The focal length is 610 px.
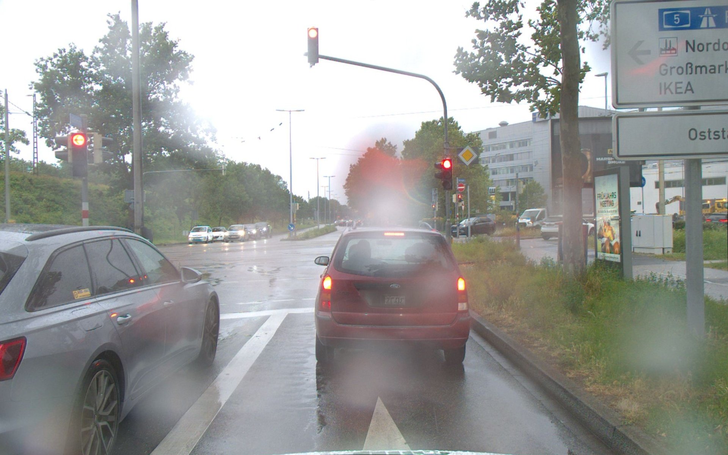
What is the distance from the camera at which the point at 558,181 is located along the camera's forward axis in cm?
704

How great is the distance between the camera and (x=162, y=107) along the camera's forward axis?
63.0 meters

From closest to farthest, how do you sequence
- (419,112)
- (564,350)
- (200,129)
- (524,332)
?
(564,350) < (524,332) < (419,112) < (200,129)

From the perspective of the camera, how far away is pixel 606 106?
695 centimetres

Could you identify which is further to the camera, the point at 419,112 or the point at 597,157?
the point at 419,112

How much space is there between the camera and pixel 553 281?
1074cm

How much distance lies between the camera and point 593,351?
6093 millimetres

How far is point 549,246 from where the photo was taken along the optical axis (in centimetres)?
714

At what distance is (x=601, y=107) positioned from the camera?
696 cm

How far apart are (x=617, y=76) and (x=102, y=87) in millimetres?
65590

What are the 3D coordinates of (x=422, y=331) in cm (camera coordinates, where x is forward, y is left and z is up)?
(599, -51, -101)

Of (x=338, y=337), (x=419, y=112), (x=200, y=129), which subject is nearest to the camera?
(x=338, y=337)

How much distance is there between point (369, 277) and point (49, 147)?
6133 cm

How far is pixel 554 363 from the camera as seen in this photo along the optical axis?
6314 millimetres

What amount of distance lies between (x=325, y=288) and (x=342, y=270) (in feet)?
0.81

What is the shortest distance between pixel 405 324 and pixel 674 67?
4019 millimetres

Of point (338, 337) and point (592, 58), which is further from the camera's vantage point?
point (592, 58)

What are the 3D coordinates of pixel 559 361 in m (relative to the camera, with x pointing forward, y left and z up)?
(6.37, -1.97, -1.36)

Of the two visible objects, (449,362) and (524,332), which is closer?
(449,362)

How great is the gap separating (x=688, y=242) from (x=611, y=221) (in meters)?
18.0

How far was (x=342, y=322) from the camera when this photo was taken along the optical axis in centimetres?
607

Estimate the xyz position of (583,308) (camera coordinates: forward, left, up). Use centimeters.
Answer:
(853, -298, -112)

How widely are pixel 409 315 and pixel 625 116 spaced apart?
3232mm
